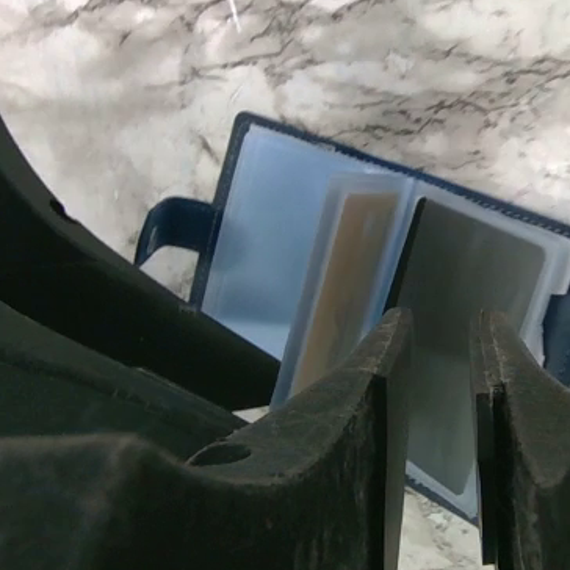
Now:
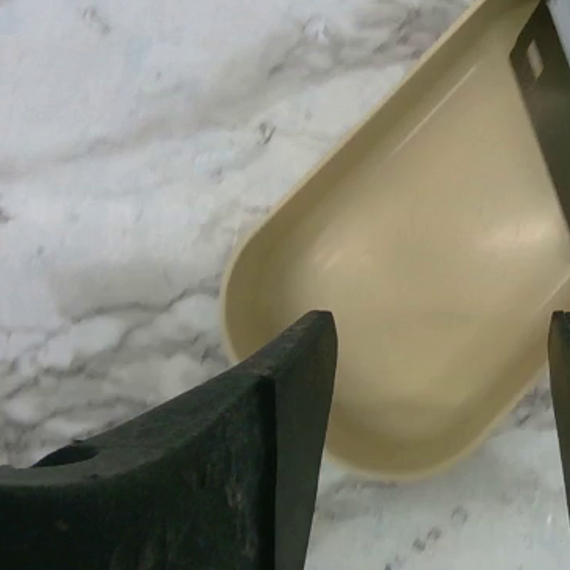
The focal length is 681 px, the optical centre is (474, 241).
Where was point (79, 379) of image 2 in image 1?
out of view
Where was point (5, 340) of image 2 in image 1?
out of view
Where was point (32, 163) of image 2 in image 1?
out of view
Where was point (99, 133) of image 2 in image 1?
out of view
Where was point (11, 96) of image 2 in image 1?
out of view
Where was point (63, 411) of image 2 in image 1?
out of view
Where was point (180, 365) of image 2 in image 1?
out of view
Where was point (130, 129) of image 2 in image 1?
out of view
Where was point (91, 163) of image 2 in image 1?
out of view
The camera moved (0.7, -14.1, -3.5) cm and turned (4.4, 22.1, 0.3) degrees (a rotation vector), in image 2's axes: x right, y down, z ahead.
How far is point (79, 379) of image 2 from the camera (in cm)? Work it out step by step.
Match in image 1: out of view, so can't triangulate
Depth ≈ 25.7 cm
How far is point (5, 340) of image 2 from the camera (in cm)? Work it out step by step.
Match in image 1: out of view, so can't triangulate
Depth ≈ 25.6 cm
